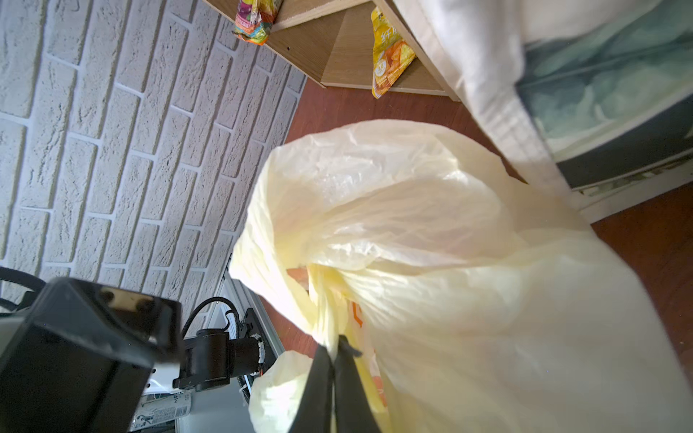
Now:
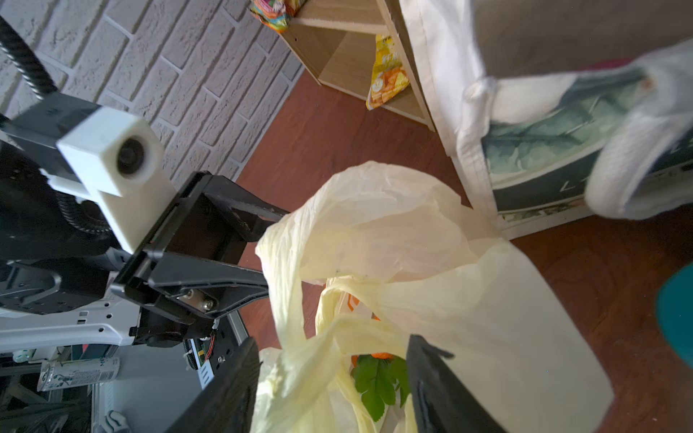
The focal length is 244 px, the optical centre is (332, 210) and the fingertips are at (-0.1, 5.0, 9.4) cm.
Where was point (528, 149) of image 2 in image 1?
[612, 83]
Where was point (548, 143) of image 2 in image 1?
[653, 61]
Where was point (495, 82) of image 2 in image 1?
out of view
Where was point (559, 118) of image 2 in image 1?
[669, 10]
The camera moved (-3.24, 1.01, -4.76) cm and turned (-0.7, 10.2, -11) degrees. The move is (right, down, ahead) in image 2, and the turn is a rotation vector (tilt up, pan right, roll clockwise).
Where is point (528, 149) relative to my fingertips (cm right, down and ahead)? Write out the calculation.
Match in image 1: (612, 83)
Lens distortion: small
With the camera's turn undone = (612, 83) rotated by (0.7, -10.2, 11) degrees = (544, 144)
Shift in x = 544 - 528 = 16 px
Pixels from centre = 544 - 332 = 212 px
Depth = (focal length * move right - pixels from centre * move ahead) / shift = (244 * (-3.24) - 212 * (-4.76)) / 16 = (-790.56 - (-1009.12)) / 16 = 218.56 / 16 = 13.7 cm
Right of the camera ≈ 11.1 cm
Down from the camera ≈ -3.2 cm
From the fingertips = (right, down, depth) - fingertips = (11.1, -3.2, 13.7) - (-0.1, 5.0, 9.4) = (11.2, -8.2, 4.3) cm
Between the fingers? no
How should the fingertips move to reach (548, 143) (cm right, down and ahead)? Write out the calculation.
Match in image 1: (653, 61)
Lens distortion: small
With the camera's turn undone = (653, 61) rotated by (0.7, -10.2, 11) degrees = (574, 134)
Shift in x = 574 - 548 = 26 px
Pixels from centre = 574 - 332 = 242 px
Depth = (focal length * move right - pixels from centre * move ahead) / shift = (244 * (-3.24) - 242 * (-4.76)) / 26 = (-790.56 - (-1151.92)) / 26 = 361.36 / 26 = 13.9 cm
Right of the camera ≈ 12.4 cm
Down from the camera ≈ -3.6 cm
From the fingertips = (right, down, depth) - fingertips = (12.4, -3.6, 13.9) - (-0.1, 5.0, 9.4) = (12.5, -8.6, 4.5) cm
Between the fingers? no
